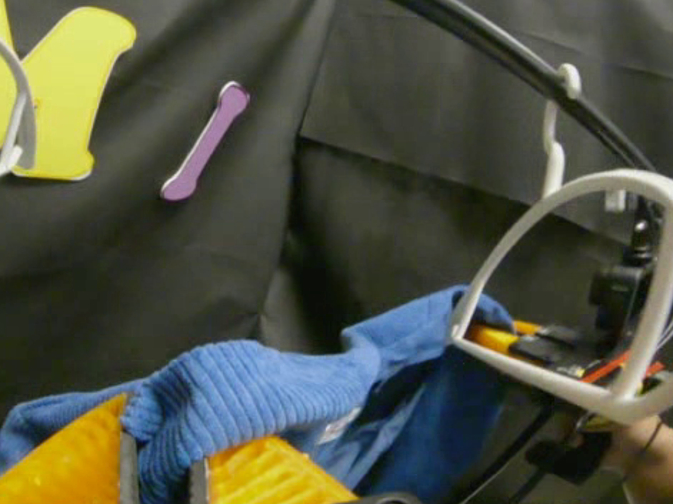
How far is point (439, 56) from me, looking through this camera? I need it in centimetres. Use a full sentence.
The z-distance from the camera to point (439, 56) is 82.2 centimetres.
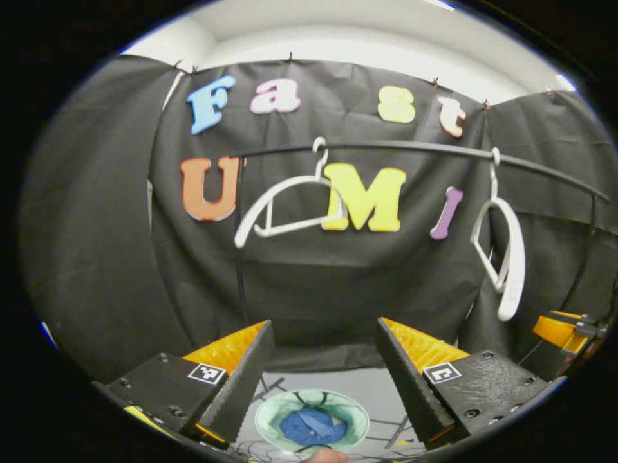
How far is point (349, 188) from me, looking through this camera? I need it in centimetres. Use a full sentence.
The z-distance from the camera to point (349, 188) is 67.6 centimetres.
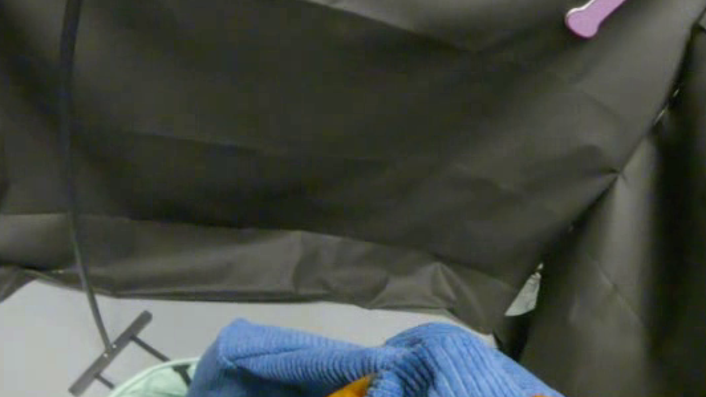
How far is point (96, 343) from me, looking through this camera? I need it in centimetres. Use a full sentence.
The z-distance from the camera to point (96, 343) is 77.5 centimetres.
